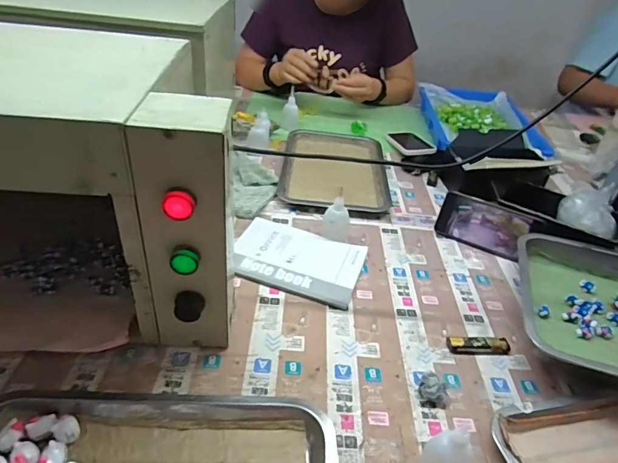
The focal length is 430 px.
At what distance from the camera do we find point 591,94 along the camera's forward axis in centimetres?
119.5

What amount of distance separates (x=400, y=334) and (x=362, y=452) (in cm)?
17.1

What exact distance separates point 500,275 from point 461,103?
56.0cm

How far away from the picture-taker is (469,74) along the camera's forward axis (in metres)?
1.944

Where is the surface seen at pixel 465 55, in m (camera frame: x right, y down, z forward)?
(0.695, -0.781, 1.922)

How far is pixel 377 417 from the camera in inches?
18.60

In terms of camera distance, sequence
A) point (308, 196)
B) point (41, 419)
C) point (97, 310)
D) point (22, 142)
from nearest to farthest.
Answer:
point (22, 142) → point (41, 419) → point (97, 310) → point (308, 196)

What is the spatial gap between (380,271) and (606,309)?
0.309 metres

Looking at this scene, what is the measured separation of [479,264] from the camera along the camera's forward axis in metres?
0.698

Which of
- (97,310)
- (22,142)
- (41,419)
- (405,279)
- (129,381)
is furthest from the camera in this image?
(405,279)

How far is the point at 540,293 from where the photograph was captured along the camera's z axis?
0.624 metres

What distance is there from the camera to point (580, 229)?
0.659 metres

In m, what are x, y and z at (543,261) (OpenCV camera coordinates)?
(0.356, 0.046, 0.661)

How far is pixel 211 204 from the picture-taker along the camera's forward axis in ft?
1.313

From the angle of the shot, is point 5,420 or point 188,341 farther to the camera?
point 188,341

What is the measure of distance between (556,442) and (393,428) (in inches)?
6.81

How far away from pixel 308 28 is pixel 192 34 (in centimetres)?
55.0

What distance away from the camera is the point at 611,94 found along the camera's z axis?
112.8 centimetres

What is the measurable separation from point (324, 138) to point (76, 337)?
0.661 meters

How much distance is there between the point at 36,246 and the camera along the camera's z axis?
60.1 cm

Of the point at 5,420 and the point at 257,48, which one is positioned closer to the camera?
the point at 5,420

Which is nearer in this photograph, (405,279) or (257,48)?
(405,279)

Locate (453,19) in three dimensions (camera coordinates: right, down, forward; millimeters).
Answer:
(627, -925, 1888)
